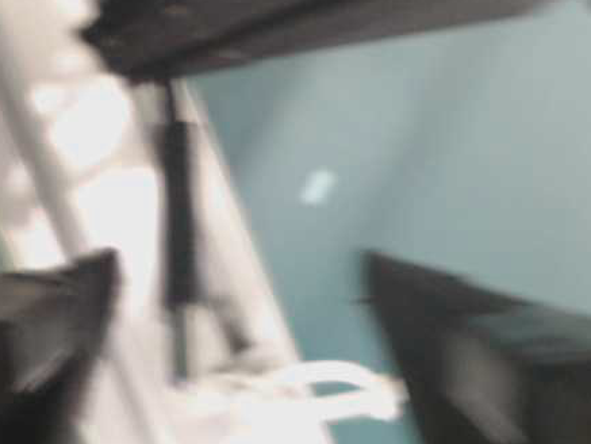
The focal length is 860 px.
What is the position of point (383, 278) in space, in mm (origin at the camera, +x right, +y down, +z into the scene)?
(16, 10, 156)

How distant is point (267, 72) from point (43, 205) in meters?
0.10

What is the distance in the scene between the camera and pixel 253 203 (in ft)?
0.86

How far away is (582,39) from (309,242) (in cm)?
19.1

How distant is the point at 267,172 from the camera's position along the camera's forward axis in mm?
266

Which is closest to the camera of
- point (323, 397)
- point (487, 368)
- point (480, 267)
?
point (487, 368)

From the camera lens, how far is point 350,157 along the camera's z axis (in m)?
0.29

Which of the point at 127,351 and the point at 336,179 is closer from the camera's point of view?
the point at 127,351

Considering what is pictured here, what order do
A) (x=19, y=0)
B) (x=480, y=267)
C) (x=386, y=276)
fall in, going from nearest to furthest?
(x=386, y=276) < (x=19, y=0) < (x=480, y=267)

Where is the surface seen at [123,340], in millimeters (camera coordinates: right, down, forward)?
(-41, 28, 204)

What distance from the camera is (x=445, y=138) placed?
0.32m

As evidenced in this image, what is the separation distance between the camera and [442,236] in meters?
0.31

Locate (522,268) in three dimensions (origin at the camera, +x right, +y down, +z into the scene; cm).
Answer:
(8.9, 1.8, 34.0)

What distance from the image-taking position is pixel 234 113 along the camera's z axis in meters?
0.26

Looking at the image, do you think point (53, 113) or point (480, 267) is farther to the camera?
point (480, 267)

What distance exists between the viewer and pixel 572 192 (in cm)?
36.8

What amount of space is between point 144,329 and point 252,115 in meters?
0.09

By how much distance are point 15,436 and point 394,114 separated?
20.5cm

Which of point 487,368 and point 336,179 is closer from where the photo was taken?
point 487,368

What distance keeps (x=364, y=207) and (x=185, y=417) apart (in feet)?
0.35

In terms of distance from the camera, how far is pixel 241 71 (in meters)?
0.27

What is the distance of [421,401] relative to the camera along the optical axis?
14.1cm

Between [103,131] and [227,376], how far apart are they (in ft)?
0.23
